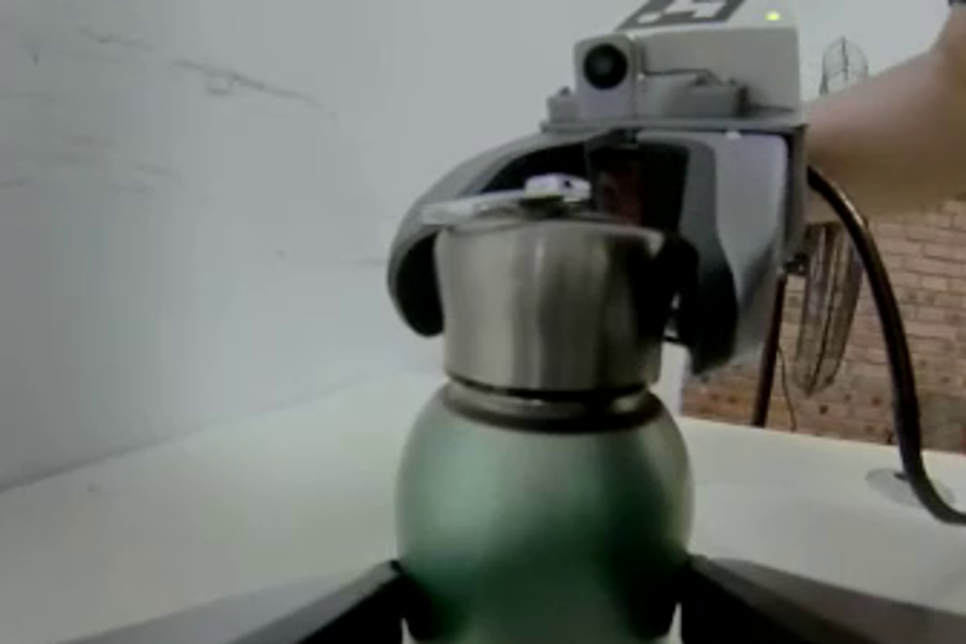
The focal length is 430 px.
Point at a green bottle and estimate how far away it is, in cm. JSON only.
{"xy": [544, 470], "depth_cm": 8.4}
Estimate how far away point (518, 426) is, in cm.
8.6
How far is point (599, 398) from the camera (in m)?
0.09
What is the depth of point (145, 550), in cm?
15.6
